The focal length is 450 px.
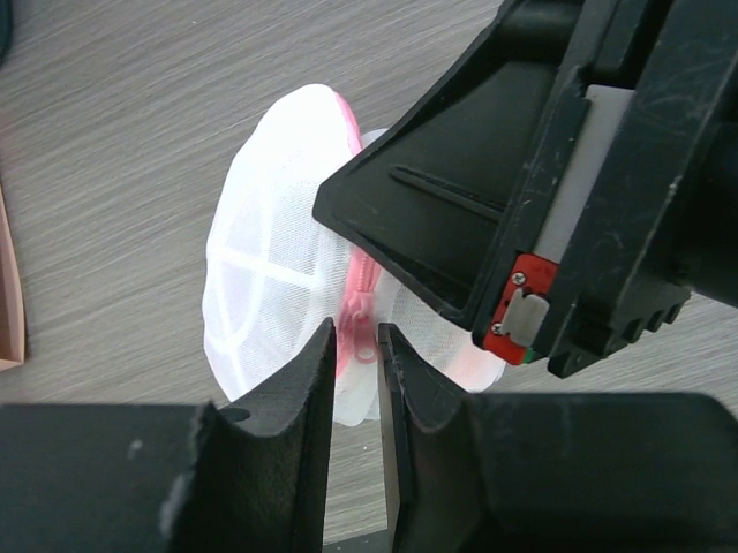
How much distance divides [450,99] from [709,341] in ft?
0.928

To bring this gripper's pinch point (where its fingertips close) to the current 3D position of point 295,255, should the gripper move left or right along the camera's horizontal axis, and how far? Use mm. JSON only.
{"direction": "left", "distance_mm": 23}

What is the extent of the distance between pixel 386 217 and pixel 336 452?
0.252 meters

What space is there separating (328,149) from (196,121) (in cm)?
27.3

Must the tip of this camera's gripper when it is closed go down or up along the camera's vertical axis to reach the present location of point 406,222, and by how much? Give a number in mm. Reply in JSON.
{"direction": "up", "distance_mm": 33}

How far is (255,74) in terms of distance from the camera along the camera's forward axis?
1.217ft

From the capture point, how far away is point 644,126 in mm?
62

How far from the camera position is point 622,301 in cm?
6.5

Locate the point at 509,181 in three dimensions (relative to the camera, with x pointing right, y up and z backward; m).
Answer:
(0.030, 0.021, -0.098)

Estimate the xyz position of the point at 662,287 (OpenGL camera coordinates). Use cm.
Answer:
(5.5, -0.2, -8.4)

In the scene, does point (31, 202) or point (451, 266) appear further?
point (31, 202)

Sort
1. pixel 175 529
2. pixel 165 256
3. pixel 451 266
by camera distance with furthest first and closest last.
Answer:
pixel 165 256
pixel 451 266
pixel 175 529

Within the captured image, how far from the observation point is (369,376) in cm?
16.3

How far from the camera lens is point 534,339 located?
7.3 cm

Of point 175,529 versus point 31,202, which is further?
point 31,202

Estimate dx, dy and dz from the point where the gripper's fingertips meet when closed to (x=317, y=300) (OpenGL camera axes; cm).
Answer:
(-1.5, 1.1, -0.6)

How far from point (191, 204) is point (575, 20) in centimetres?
34.3

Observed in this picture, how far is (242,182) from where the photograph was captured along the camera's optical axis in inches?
7.53

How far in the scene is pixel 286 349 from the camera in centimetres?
16.8

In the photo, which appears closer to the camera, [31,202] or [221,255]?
[221,255]

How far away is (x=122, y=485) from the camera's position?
0.099ft

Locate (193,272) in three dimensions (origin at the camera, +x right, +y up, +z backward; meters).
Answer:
(-0.143, 0.005, -0.365)

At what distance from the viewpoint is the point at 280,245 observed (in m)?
0.166

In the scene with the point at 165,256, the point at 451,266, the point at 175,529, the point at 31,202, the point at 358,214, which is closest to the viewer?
the point at 175,529

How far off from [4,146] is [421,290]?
1.585 ft

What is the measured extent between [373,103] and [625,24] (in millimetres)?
297

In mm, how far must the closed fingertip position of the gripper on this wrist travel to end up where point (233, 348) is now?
67
